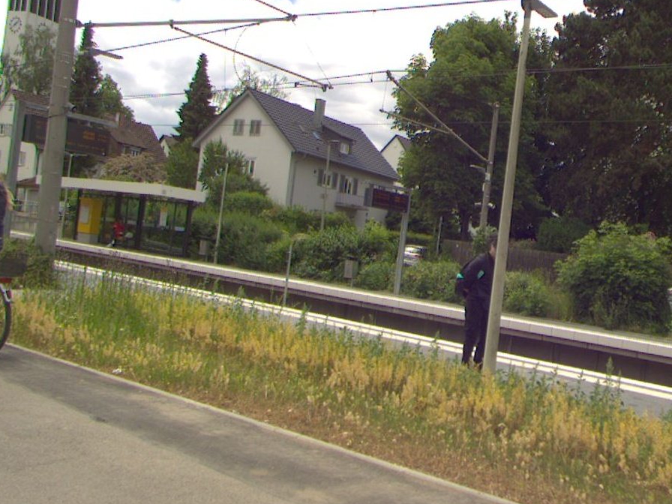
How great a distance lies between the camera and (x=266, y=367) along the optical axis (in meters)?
7.61

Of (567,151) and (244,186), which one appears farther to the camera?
(244,186)

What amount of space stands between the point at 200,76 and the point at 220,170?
2609 centimetres

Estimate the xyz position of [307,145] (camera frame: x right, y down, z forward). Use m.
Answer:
(-1.87, -7.33, 53.98)

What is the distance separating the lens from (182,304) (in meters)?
9.44

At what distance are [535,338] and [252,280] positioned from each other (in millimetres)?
10664

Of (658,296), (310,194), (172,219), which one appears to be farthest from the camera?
(310,194)

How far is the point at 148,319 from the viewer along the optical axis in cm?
989

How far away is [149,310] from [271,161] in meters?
44.2

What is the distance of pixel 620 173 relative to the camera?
99.1 feet

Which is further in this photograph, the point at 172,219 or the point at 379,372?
the point at 172,219

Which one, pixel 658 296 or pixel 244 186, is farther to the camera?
pixel 244 186

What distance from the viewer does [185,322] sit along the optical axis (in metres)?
9.41

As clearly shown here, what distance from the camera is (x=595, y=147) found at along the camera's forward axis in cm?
3211

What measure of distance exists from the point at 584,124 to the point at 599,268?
18512 mm

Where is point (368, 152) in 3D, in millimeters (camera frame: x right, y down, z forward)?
(2824, -8081, 62973)

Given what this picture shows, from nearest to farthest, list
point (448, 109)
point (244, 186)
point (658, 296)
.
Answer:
point (658, 296), point (448, 109), point (244, 186)

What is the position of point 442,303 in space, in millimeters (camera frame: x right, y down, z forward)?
(3276, 1522, 22498)

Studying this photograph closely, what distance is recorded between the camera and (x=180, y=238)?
33.2 m

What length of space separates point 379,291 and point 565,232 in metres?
11.1

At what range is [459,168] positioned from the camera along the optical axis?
35.8 meters

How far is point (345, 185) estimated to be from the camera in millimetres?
57823

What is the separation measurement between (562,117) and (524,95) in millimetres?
28357
